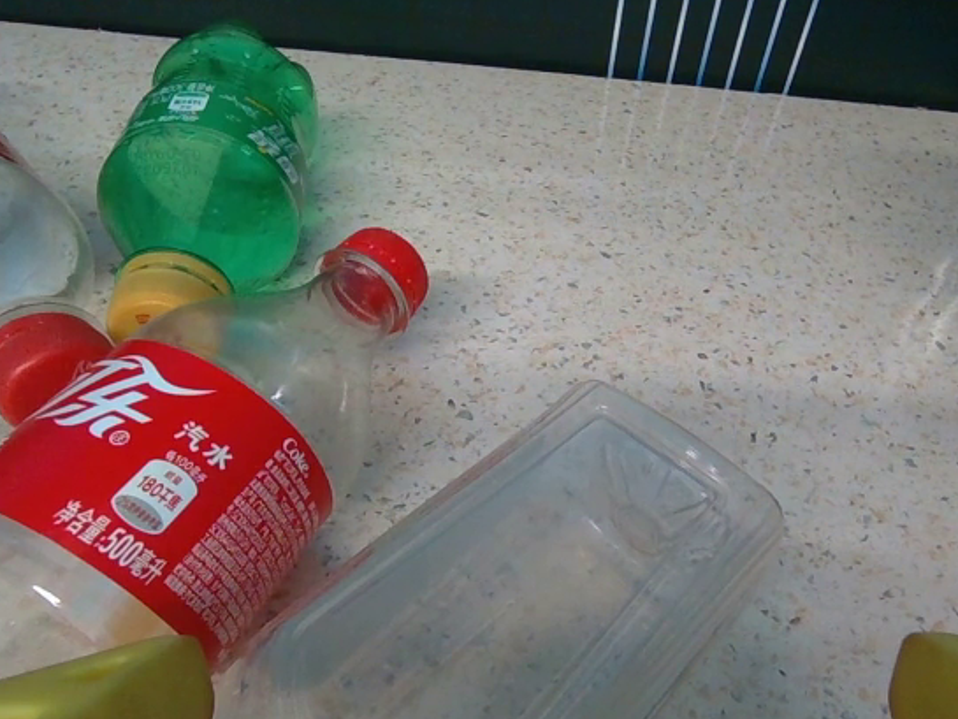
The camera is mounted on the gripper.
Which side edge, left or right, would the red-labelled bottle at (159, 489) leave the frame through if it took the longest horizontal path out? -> right
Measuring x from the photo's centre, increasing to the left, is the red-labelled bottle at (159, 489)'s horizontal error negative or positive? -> positive
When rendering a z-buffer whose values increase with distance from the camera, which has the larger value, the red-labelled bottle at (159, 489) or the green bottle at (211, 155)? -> the green bottle
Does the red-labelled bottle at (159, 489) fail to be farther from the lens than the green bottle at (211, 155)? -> yes
